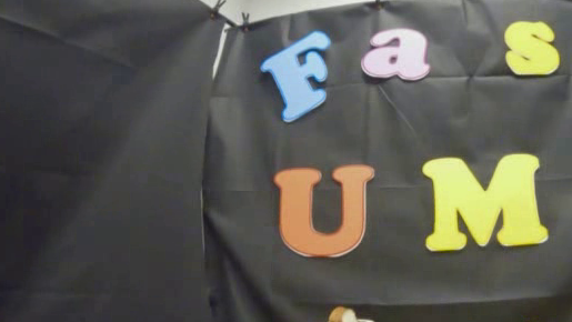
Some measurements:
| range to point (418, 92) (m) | 1.115 |
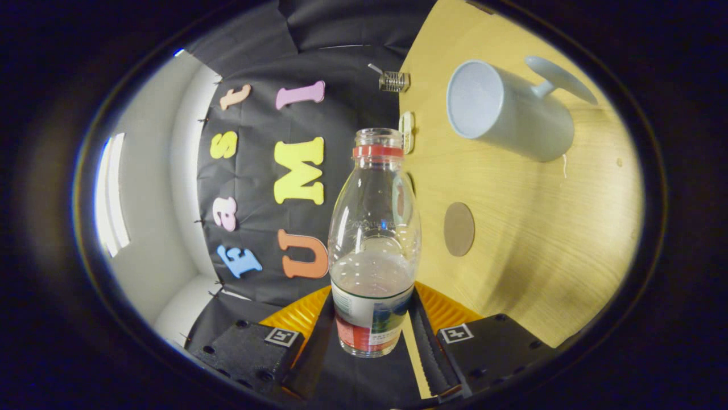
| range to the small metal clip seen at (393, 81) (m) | 0.473 |
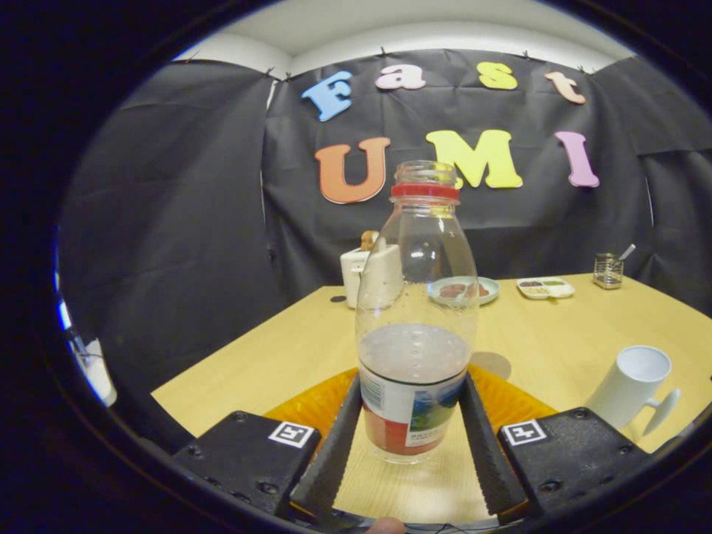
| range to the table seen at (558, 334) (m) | 0.294 |
